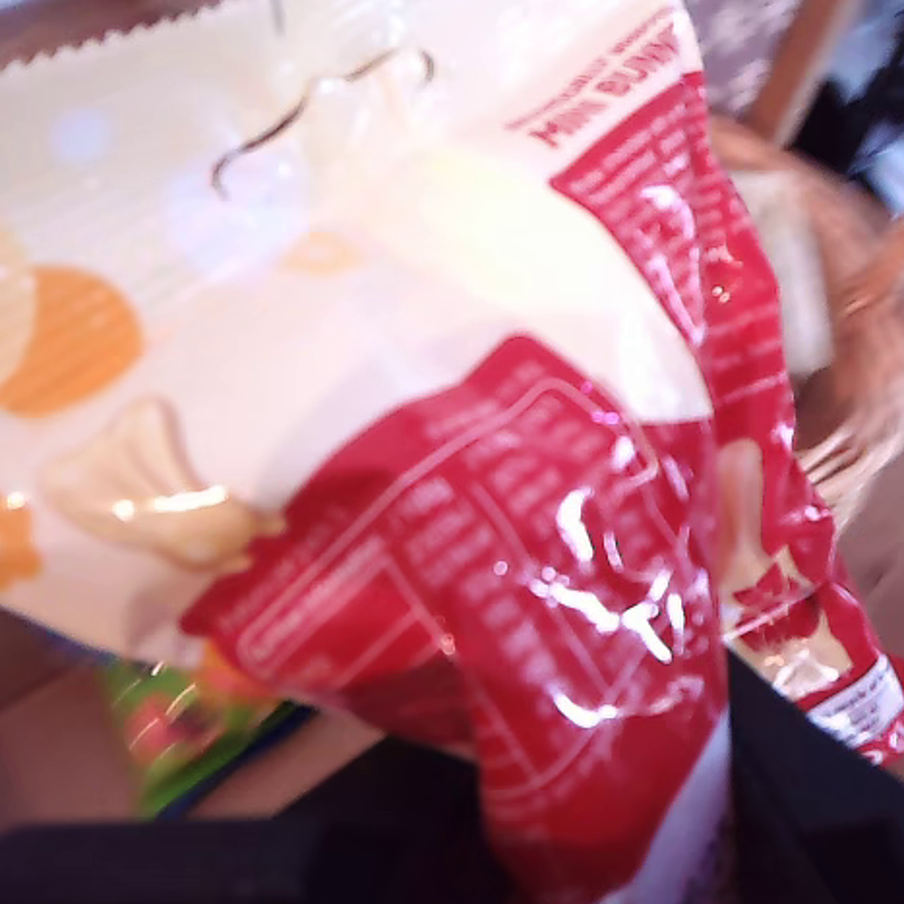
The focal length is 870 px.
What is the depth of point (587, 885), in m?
0.08
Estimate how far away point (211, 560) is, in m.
0.08
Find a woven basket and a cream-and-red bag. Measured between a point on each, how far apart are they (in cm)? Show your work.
Woven basket: at (860, 405), depth ≈ 29.2 cm
Cream-and-red bag: at (384, 401), depth ≈ 8.3 cm
Offset in the image plane ≈ 11.5 cm
Depth offset = 29.2 - 8.3 = 20.9 cm
Distance = √(offset in the image plane² + depth offset²) = √(11.5² + 20.9²) = 23.9 cm
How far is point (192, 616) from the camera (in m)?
0.08
